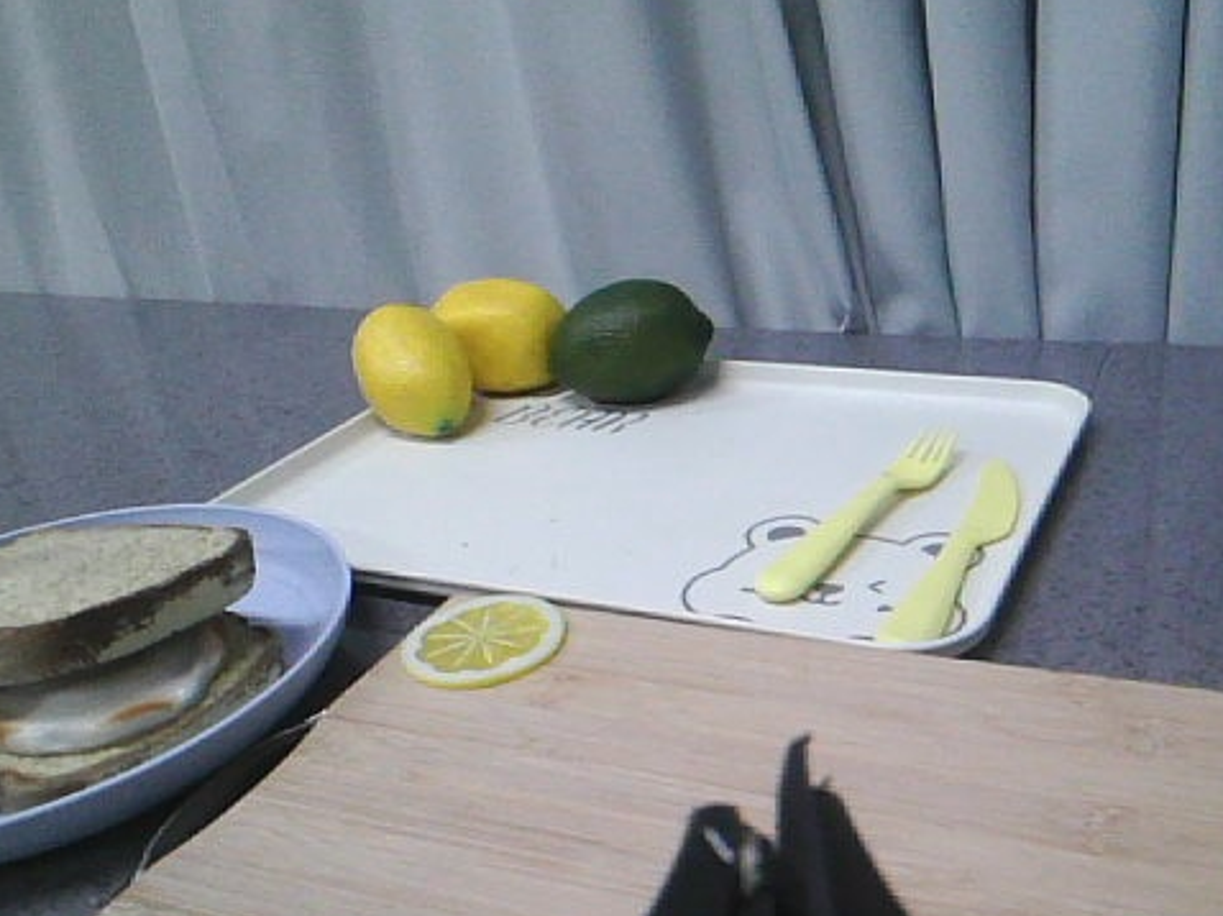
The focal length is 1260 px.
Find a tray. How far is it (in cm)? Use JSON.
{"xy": [648, 510], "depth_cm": 57.8}
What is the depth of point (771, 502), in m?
0.573
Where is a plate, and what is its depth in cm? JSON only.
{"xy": [303, 574], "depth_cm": 51.7}
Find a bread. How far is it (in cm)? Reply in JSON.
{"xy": [65, 600], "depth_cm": 41.2}
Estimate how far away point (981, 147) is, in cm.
70.3
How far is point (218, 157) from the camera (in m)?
0.903
